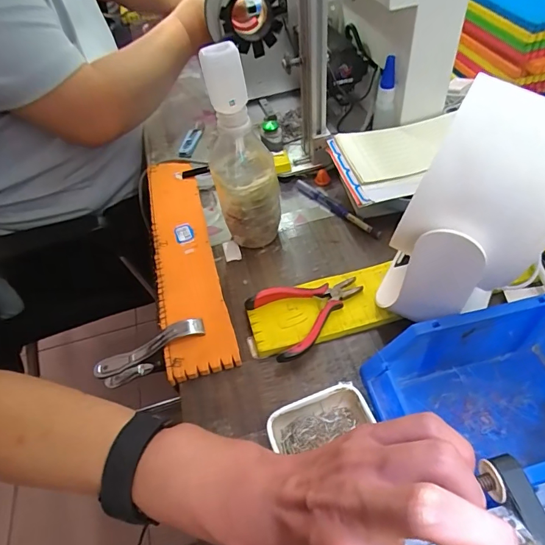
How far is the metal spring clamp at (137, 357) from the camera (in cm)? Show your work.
Edge pixels: (96, 377), (202, 323)
Real size ≈ 12.1 cm
Apparent size = √((202 − 96)² + (377 − 323)²) = 119 px
Focal length ≈ 420 px
Distance = focal length × real size ÷ apparent size = 420 × 12.1 ÷ 119 = 42.7 cm
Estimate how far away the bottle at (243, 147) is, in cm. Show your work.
Edge pixels: (206, 46), (264, 247)
Real size ≈ 22.1 cm
Apparent size = √((264 − 206)² + (247 − 46)²) = 209 px
Distance = focal length × real size ÷ apparent size = 420 × 22.1 ÷ 209 = 44.4 cm
